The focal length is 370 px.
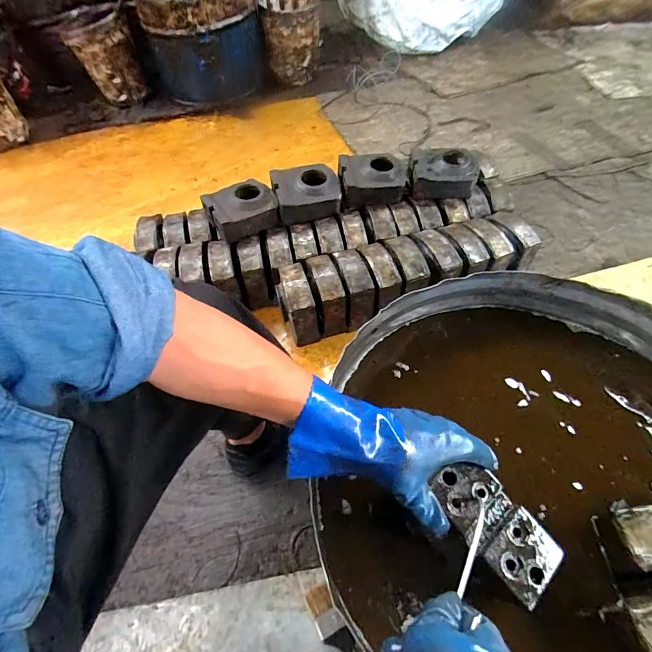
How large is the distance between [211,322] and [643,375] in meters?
0.64

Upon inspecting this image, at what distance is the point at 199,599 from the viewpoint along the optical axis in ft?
2.26

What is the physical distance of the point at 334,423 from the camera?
37.1 centimetres

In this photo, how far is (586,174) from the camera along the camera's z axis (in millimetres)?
1506

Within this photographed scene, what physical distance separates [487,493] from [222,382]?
1.030 feet

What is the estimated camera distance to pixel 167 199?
1.62m

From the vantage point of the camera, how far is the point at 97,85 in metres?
2.12

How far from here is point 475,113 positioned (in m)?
1.85

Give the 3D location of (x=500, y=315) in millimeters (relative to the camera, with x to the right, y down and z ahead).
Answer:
(307, -18, 652)

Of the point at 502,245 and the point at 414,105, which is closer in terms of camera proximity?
the point at 502,245

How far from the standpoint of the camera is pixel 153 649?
2.162 feet

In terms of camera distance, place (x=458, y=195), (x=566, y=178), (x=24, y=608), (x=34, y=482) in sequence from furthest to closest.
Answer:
1. (x=566, y=178)
2. (x=458, y=195)
3. (x=34, y=482)
4. (x=24, y=608)

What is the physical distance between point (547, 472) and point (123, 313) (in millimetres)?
547

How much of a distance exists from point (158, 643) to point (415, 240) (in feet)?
3.42

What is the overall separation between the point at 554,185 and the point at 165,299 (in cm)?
164.0

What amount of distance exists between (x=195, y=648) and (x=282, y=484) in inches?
11.94

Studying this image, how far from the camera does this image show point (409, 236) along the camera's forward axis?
1046 mm

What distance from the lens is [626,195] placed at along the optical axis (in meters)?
1.40

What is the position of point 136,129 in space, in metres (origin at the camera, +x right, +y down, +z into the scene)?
(-1.030, -1.065, 2.009)

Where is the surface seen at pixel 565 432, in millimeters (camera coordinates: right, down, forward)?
(345, 153, 533)

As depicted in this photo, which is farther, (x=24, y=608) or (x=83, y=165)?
(x=83, y=165)

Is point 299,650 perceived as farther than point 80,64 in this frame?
No

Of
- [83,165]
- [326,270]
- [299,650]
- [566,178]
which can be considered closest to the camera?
[299,650]
